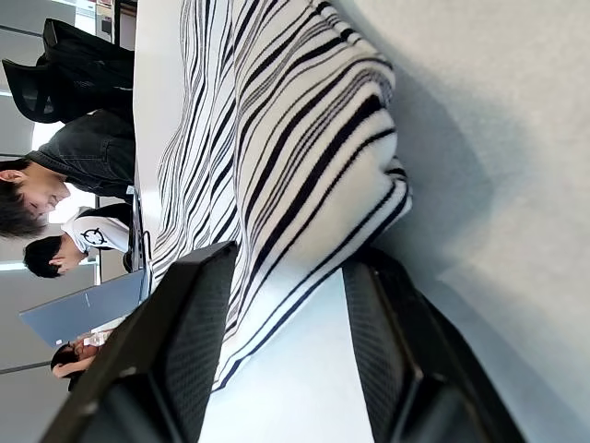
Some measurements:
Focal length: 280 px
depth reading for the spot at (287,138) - 91 millimeters
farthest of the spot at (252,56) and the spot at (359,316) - The spot at (252,56)
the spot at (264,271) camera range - 95 millimeters
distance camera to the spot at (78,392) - 48 millimeters
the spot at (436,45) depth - 73 millimeters
